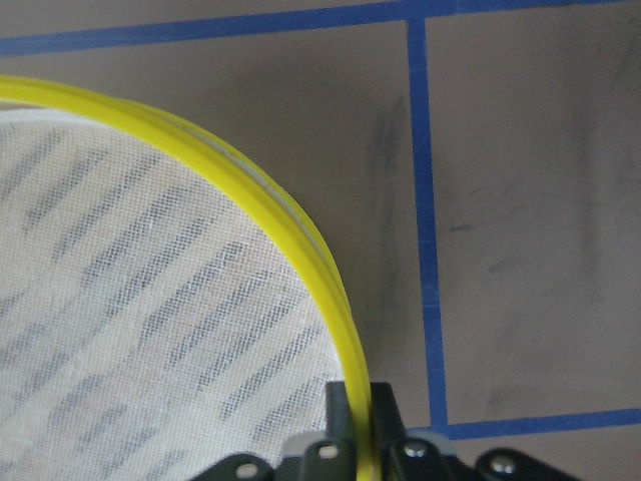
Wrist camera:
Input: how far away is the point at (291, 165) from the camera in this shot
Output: The point at (291, 165) lies at roughly 9.9 inches from the camera.
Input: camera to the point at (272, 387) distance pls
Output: The point at (272, 387) lies at roughly 6.6 inches from the camera.
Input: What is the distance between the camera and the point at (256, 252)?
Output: In this image, the depth of the point at (256, 252) is roughly 6.3 inches.
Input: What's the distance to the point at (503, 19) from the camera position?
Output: The z-distance from the camera to the point at (503, 19) is 9.6 inches.
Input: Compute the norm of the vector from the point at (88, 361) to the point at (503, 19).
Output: The estimated distance from the point at (503, 19) to the point at (88, 361) is 9.9 inches.
